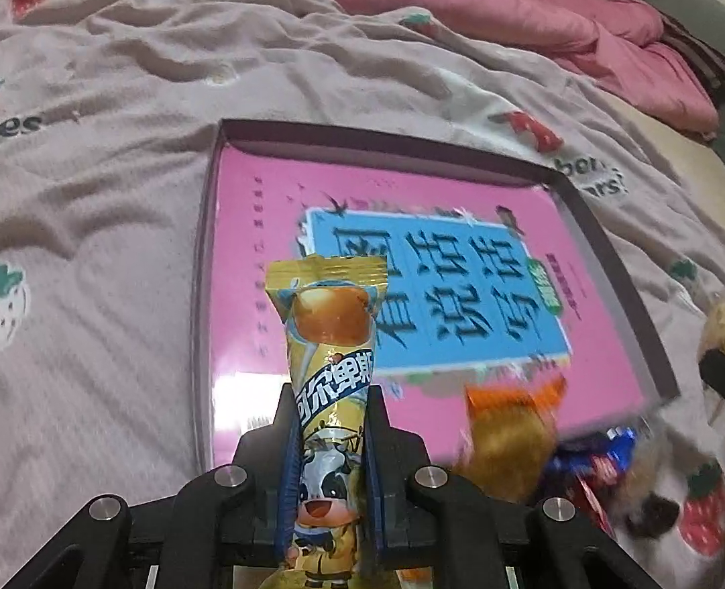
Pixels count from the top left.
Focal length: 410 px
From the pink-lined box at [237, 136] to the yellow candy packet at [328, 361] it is 21.4 cm.
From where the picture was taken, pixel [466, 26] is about 61.6 cm away.
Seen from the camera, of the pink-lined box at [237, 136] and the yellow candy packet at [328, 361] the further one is the pink-lined box.
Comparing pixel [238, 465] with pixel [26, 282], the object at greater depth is pixel [26, 282].
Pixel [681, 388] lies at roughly 25.8 cm from the camera.
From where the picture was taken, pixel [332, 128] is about 27.9 cm away.
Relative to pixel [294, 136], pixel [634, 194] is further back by 12.2 cm.
